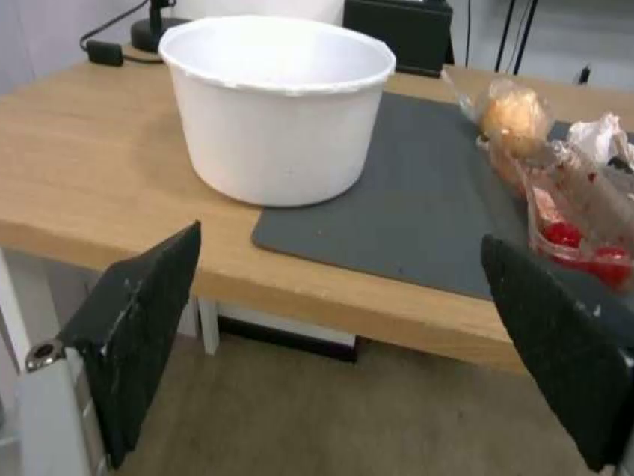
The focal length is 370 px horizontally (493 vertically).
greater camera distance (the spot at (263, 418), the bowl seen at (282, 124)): spot at (263, 418)
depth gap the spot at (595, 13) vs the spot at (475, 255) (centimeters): 220
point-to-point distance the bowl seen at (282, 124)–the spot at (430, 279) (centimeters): 15
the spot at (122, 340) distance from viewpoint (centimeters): 8
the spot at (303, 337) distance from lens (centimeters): 124
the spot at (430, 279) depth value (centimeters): 29
